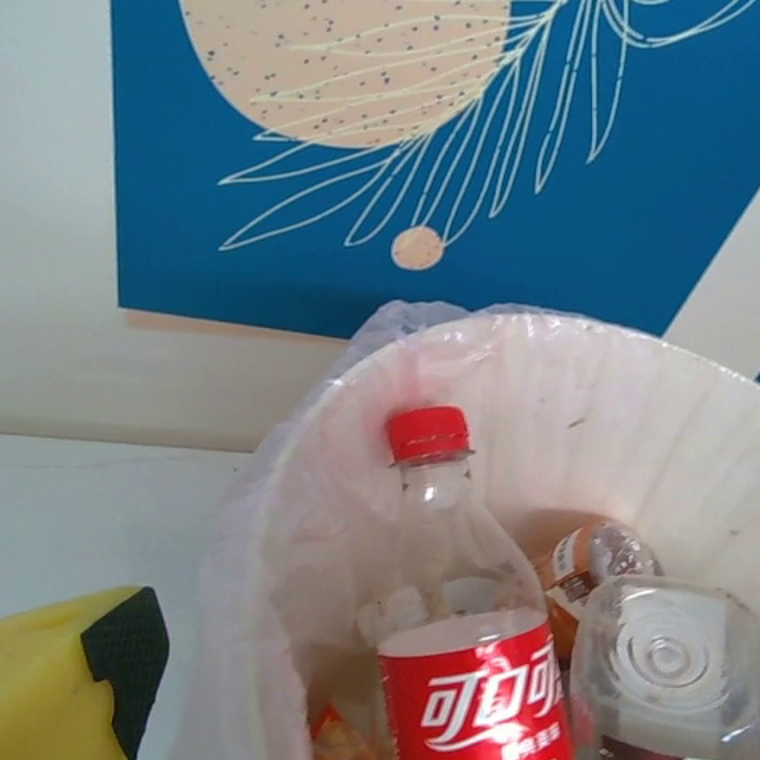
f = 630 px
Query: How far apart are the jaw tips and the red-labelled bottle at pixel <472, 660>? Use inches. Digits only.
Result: 4.8
